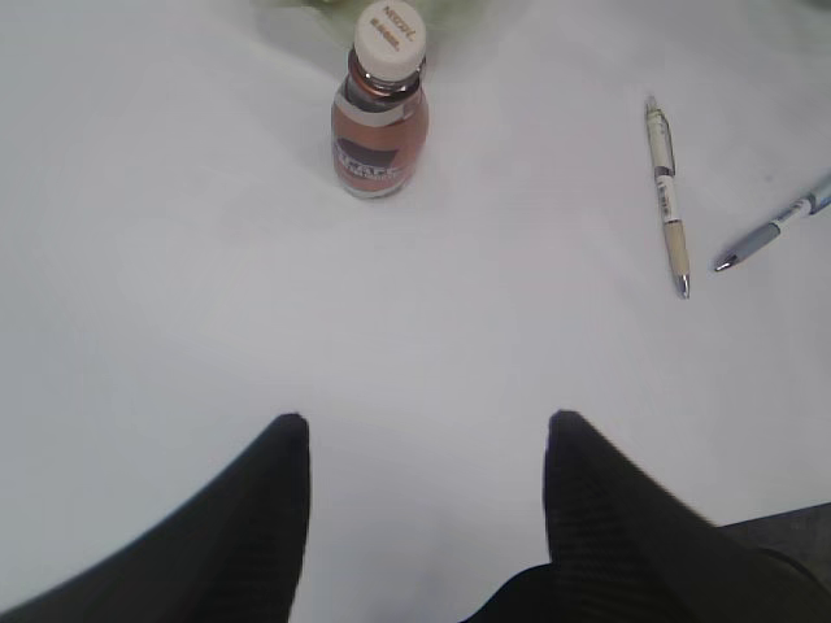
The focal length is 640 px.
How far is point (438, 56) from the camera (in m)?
0.463
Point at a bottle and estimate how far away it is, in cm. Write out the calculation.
Position in the image: (379, 109)
Opposite edges: (335, 99), (425, 99)
Apparent size = 425 - 335 = 90 px
Real size ≈ 4.9 cm
Distance from the camera = focal length · real size / apparent size = 640 · 4.9 / 90 = 34.8 cm
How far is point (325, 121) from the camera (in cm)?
44.6
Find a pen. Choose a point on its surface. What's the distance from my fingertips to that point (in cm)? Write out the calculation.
Where the fingertips would meet: at (428, 459), depth ≈ 12.0 cm
Pen: at (658, 135), depth ≈ 46.8 cm
Ahead = object depth - fingertip depth = 46.8 - 12.0 = 34.8 cm
Right of the fingertips ≈ 17.5 cm
Down from the fingertips ≈ -14.5 cm
Distance = √(ahead² + right² + down²) = √(34.8² + 17.5² + (-14.5)²) = 41.6 cm
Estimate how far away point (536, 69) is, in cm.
47.0
